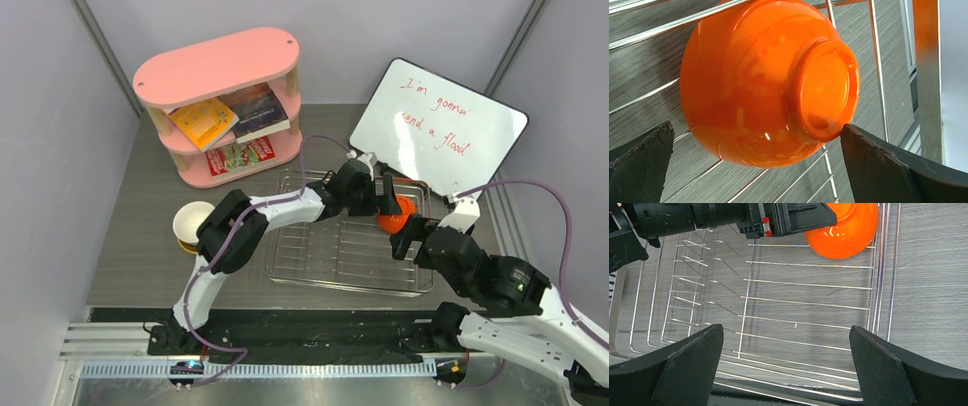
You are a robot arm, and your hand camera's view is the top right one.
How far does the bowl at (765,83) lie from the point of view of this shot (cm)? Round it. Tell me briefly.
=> Relative to the camera, the bowl at (765,83) sits at a depth of 12 centimetres.
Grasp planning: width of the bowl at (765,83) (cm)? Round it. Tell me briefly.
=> In reality, the bowl at (765,83) is 9 centimetres wide.
